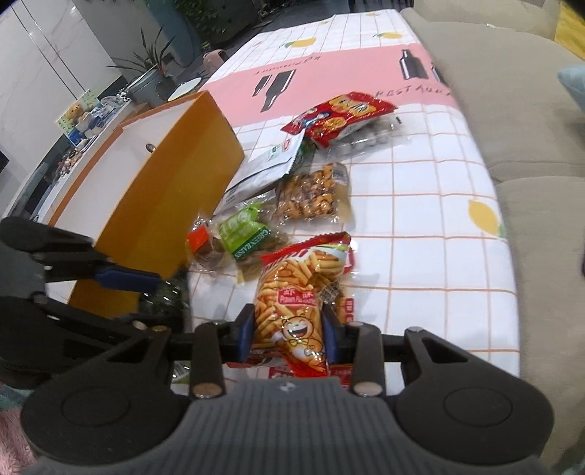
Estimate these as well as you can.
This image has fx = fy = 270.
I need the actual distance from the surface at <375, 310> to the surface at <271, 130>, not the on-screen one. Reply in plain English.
About 12.0 inches.

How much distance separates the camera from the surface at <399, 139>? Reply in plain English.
Approximately 11.5 inches.

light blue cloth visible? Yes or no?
No

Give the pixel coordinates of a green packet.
<244, 237>

